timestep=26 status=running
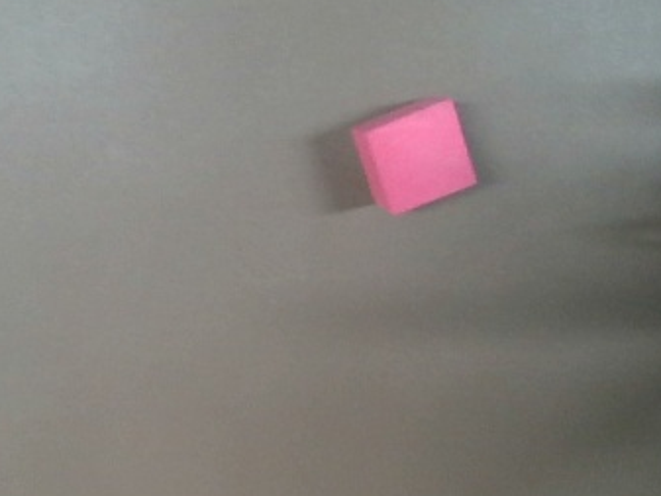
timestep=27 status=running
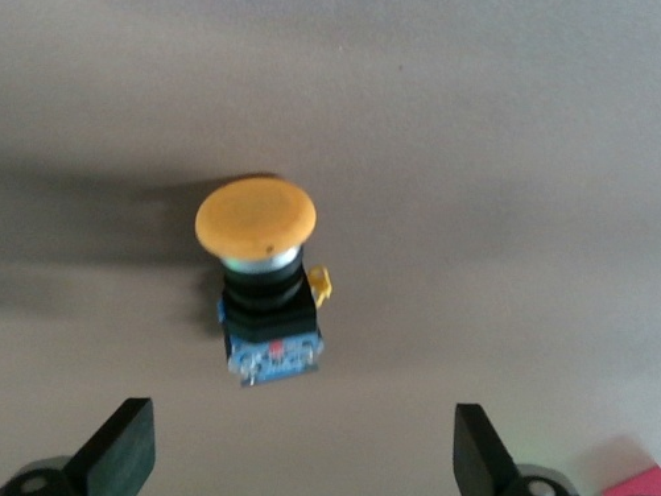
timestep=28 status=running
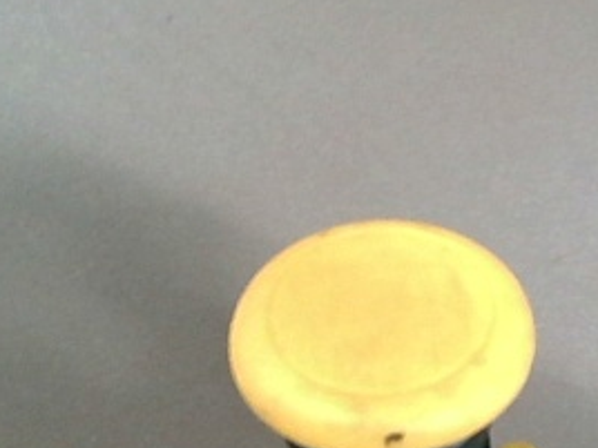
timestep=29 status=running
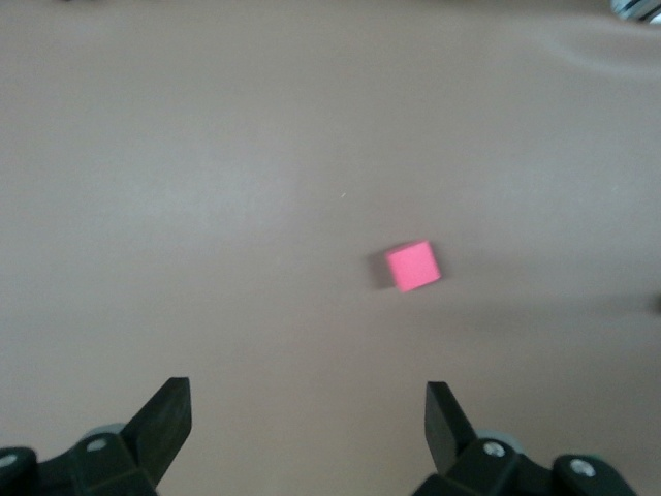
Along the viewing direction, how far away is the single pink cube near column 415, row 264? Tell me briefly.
Roughly 59 cm from the viewpoint.

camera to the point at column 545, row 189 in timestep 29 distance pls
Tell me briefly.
63 cm from the camera.

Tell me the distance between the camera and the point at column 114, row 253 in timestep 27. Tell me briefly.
It's about 18 cm away.

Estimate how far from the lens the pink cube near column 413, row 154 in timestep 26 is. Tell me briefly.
I'd estimate 52 cm.

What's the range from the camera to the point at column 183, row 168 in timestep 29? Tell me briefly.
64 cm, roughly.

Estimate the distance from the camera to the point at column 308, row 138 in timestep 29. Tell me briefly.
Maybe 64 cm.

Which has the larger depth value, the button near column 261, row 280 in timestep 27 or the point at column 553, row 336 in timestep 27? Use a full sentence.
That would be the point at column 553, row 336 in timestep 27.

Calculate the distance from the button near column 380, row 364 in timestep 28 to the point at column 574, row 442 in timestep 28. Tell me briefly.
Around 15 cm.

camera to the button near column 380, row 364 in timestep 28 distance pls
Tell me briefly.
Looks like 10 cm.

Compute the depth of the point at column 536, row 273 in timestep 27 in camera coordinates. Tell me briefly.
It's about 25 cm away.

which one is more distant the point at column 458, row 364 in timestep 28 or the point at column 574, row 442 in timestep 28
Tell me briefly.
Looks like the point at column 574, row 442 in timestep 28.

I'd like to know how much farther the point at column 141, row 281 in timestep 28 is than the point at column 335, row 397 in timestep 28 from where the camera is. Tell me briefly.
That's about 14 cm.

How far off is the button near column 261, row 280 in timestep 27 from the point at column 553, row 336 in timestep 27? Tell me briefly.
It's about 20 cm.

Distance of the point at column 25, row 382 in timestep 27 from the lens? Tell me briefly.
Somewhere near 20 cm.

